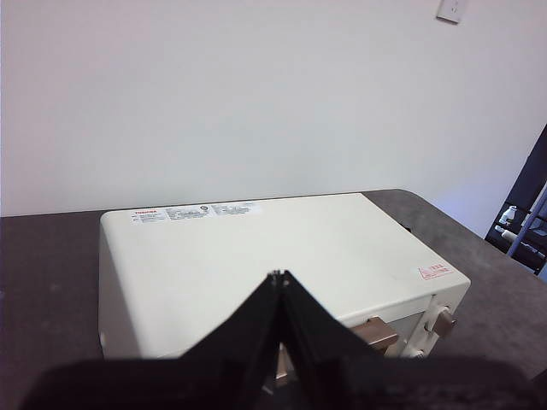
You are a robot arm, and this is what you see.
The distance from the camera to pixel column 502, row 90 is 115.7 cm.
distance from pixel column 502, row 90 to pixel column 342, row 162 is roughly 57.3 cm
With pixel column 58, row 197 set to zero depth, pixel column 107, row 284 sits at -31.2 cm.
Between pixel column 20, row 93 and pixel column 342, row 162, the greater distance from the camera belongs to pixel column 342, row 162.
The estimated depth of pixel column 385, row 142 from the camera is 103.3 cm.
